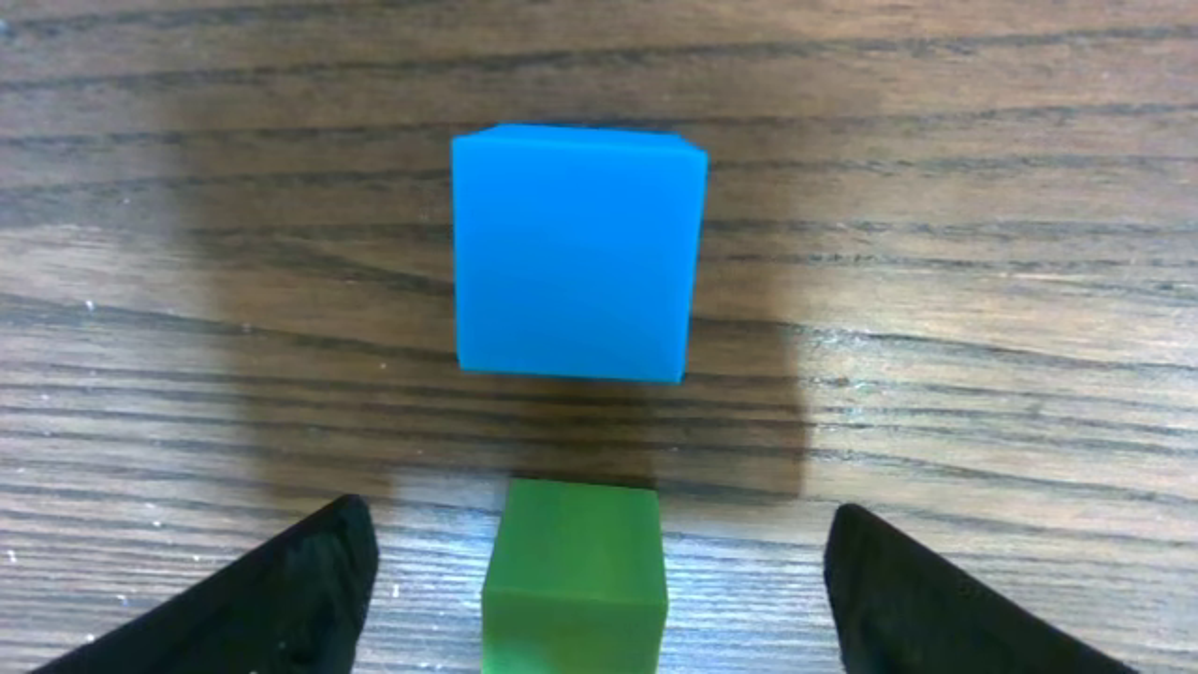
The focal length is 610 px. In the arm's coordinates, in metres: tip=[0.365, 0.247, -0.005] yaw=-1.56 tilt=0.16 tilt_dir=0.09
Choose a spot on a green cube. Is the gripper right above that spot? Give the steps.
Green cube: at (575, 549)
Spot straight below the gripper: (598, 531)
Offset right in the picture ≈ -0.003 m
Offset up in the picture ≈ 0.002 m
Picture right, in the arm's axes = (cos(yaw), sin(yaw)) = (cos(-1.56), sin(-1.56)) = (0.011, -1.000)
Picture up, in the arm's axes = (-sin(yaw), cos(yaw)) = (1.000, 0.011)
Move = offset right × picture right + offset up × picture up = -0.003 × (0.011, -1.000) + 0.002 × (1.000, 0.011) = (0.002, 0.003) m
Goal = tip + move = (0.365, 0.247) + (0.002, 0.003) = (0.367, 0.250) m
Distance to move = √(0.002² + 0.003²) = 0.004 m
Lined up (within 0.02 m)? 0.004 < 0.02, so yes
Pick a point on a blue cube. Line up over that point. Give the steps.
Blue cube: at (575, 251)
Spot straight below the gripper: (598, 531)
Offset right in the picture ≈ -0.003 m
Offset up in the picture ≈ 0.049 m
Picture right, in the arm's axes = (cos(yaw), sin(yaw)) = (cos(-1.56), sin(-1.56)) = (0.011, -1.000)
Picture up, in the arm's axes = (-sin(yaw), cos(yaw)) = (1.000, 0.011)
Move = offset right × picture right + offset up × picture up = -0.003 × (0.011, -1.000) + 0.049 × (1.000, 0.011) = (0.049, 0.004) m
Goal = tip + move = (0.365, 0.247) + (0.049, 0.004) = (0.414, 0.251) m
Distance to move = √(0.049² + 0.004²) = 0.049 m
Lined up before moving (within 0.02 m)? 0.049 ≥ 0.02, so no
